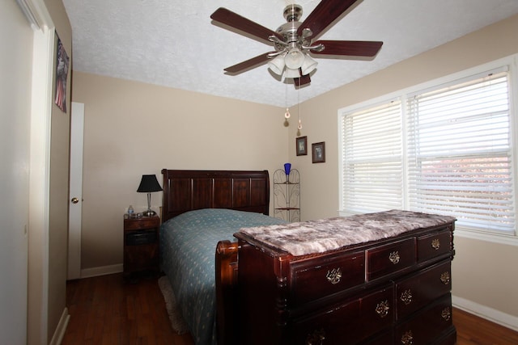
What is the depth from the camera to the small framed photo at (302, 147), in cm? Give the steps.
Opposite edges: (301, 136), (301, 156)
Actual size across the line of sight: about 34.4 cm
Size in the image = 156 - 136 = 20 px
Focal length: about 240 px
Depth = focal length * actual size / size in the image = 240 * 34.4 / 20 = 412.8 cm
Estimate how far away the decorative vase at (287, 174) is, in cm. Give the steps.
Opposite edges: (288, 162), (286, 183)
Actual size across the line of sight: about 36.5 cm
Size in the image = sqrt((288 - 286)^2 + (183 - 162)^2) = 21 px
Depth = focal length * actual size / size in the image = 240 * 36.5 / 21 = 417.1 cm
